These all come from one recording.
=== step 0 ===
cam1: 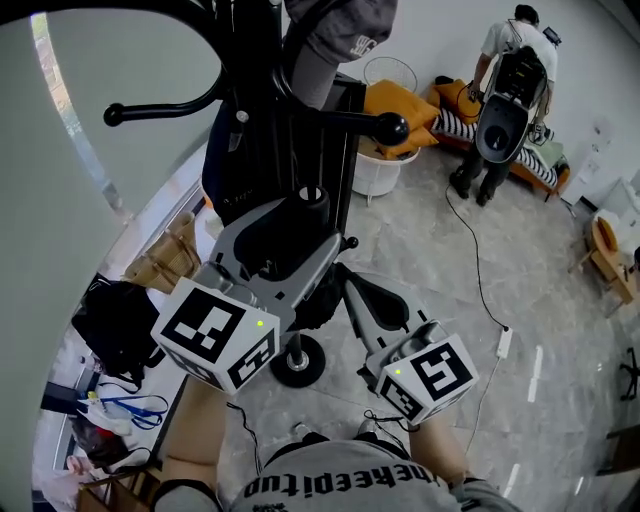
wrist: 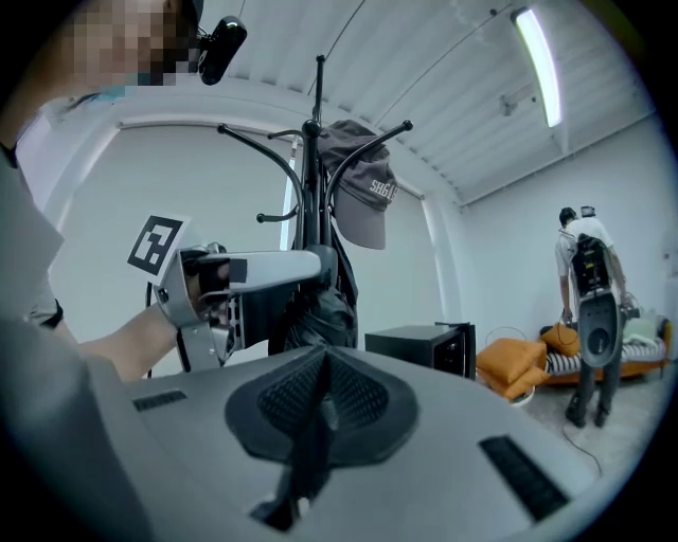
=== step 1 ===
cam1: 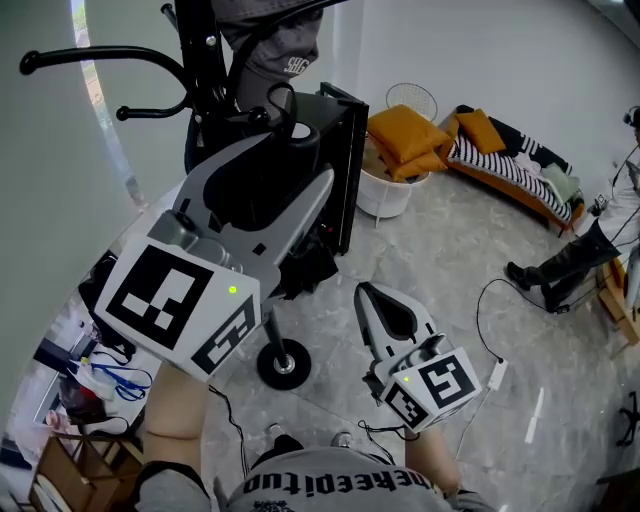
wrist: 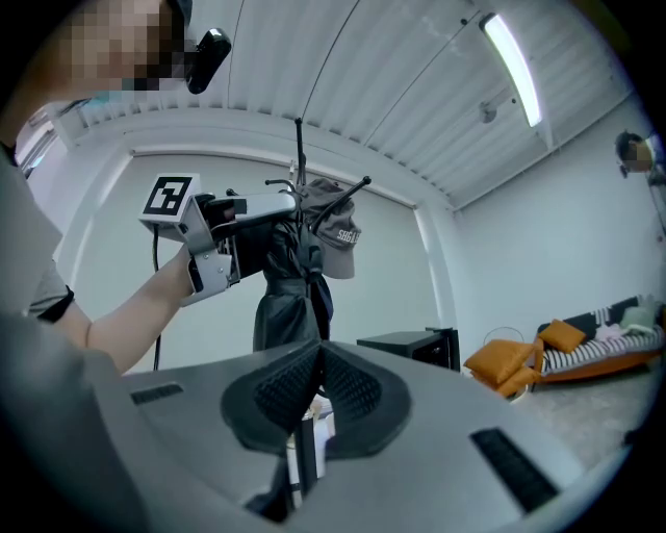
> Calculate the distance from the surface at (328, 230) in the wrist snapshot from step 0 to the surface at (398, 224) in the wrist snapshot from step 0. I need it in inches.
56.6 in
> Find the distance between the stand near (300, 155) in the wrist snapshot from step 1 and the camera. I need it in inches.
15.7 in
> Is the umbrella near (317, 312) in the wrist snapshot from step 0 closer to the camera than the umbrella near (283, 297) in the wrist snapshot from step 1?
yes
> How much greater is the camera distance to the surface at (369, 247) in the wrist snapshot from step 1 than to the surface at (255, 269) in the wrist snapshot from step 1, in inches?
46.6 in
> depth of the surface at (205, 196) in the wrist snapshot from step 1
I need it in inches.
5.3 in
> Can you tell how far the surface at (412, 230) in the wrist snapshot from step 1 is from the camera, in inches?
70.2 in
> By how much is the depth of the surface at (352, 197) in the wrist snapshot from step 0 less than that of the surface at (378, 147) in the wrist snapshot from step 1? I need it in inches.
46.2 in
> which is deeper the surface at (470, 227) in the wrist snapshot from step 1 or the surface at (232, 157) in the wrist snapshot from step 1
the surface at (470, 227) in the wrist snapshot from step 1
